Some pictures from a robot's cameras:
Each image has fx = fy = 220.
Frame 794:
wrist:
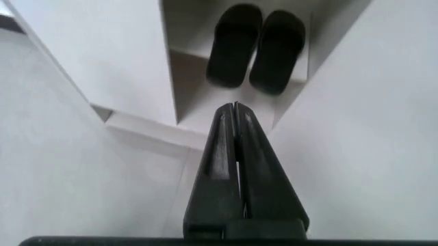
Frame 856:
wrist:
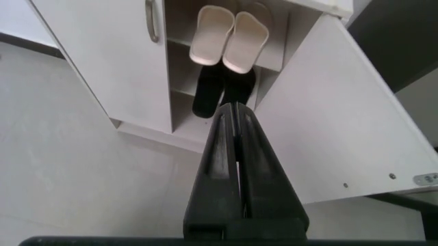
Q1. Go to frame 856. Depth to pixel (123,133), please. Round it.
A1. 0.92 m, roughly.

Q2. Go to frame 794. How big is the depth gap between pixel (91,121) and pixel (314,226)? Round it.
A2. About 0.11 m further away.

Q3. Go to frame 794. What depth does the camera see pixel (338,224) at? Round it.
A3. 0.58 m, roughly.

